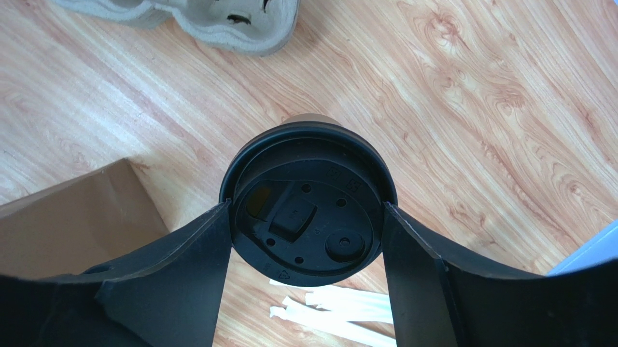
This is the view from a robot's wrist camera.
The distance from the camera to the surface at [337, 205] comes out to 13.7 cm.
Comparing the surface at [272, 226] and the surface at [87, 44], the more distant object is the surface at [87, 44].
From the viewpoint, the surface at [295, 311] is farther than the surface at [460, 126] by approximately 5.9 cm.
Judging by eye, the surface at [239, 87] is 34.6 cm from the camera.
